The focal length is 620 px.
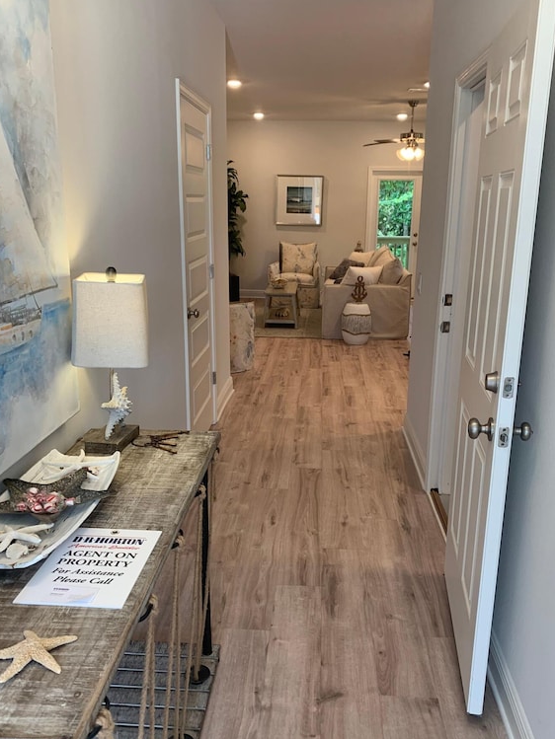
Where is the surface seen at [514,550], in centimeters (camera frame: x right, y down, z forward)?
(71, 54, 184)

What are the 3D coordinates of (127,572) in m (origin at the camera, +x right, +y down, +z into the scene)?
(-0.30, 0.40, 1.23)

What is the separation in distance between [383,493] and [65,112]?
2.37 meters

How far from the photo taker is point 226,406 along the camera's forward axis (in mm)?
4675

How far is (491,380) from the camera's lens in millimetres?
1644

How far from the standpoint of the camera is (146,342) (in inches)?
68.7

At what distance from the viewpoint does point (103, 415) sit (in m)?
2.13

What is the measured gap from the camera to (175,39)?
3025mm

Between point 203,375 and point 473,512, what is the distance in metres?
2.36

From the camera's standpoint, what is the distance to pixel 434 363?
321 centimetres

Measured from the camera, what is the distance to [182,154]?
3167 millimetres

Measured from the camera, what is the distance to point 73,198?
1.86 m

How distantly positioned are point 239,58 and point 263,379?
2.70 m

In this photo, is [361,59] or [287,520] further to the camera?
[361,59]

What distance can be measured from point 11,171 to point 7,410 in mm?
555

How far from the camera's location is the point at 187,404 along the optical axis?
3.39m

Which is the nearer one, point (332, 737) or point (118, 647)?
point (118, 647)

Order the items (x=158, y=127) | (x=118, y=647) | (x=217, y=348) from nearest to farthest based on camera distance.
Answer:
1. (x=118, y=647)
2. (x=158, y=127)
3. (x=217, y=348)

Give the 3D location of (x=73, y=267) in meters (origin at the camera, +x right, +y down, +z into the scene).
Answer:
(-0.61, -0.30, 1.86)

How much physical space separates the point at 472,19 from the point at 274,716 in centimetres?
273

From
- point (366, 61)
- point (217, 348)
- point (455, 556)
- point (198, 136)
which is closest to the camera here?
point (455, 556)

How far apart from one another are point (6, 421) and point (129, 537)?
0.40m

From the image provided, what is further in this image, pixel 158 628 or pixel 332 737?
pixel 158 628
